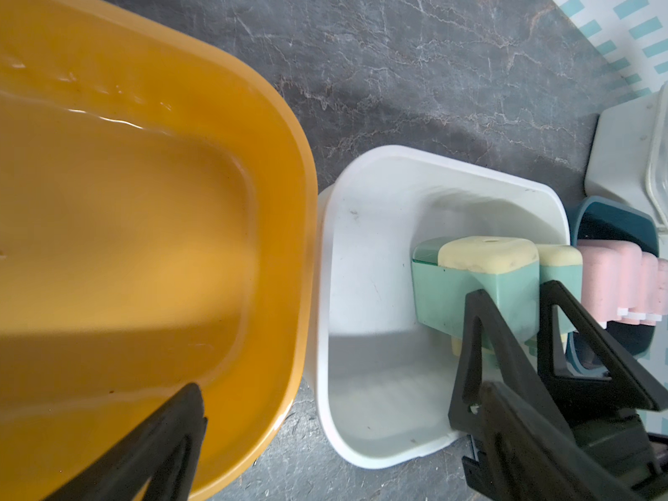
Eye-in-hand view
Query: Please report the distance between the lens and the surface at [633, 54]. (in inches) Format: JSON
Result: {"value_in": 17.5}
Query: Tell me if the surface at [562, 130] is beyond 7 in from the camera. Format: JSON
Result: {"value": true}
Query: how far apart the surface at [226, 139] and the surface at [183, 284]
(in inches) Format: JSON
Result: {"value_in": 3.1}
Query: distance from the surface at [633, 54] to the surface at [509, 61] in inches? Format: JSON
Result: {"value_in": 13.6}
